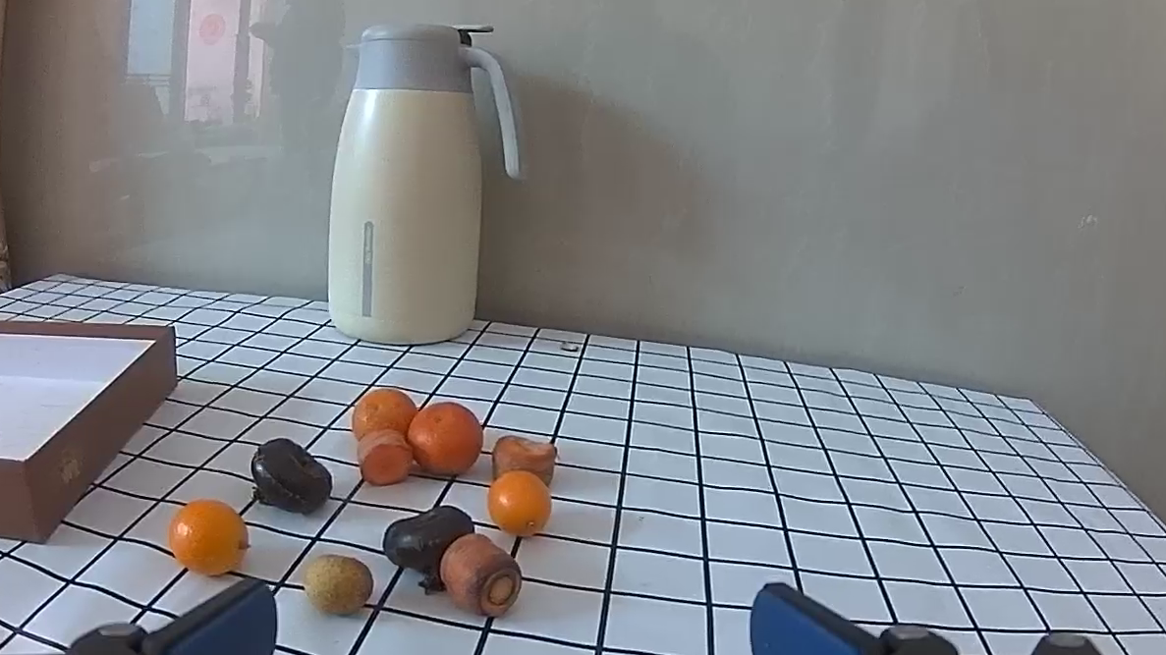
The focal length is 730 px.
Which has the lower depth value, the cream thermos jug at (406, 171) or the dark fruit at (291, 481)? The dark fruit, I think.
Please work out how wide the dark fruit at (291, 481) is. Maybe 4.2 centimetres.
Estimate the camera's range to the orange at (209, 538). Roughly 29.9 centimetres from the viewpoint.
